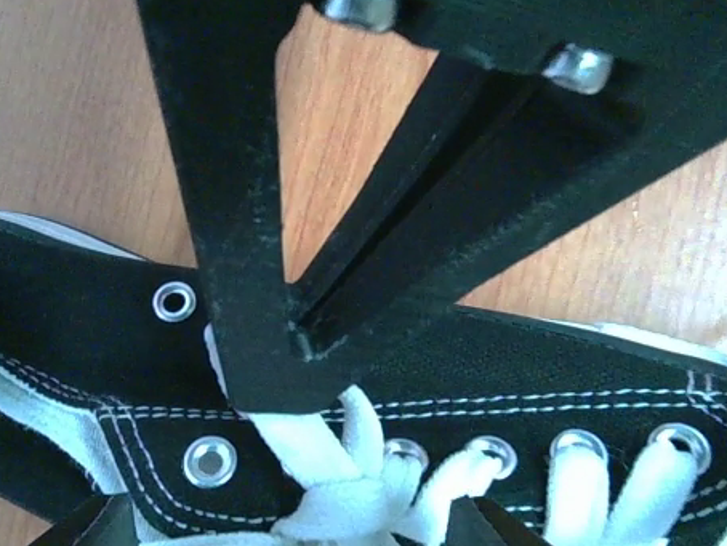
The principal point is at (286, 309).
Input: How is the shoe positioned relative to the camera? Give its x, y, z in centimeters, where the axes are x right, y up, z backward.
Output: (-5.4, -1.0, -13.1)
Input: the fingertips are the origin. camera axes are x right, y up, z backward. where is the metal eyelet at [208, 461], in centimeters?
Output: (-1.5, 0.7, -1.6)
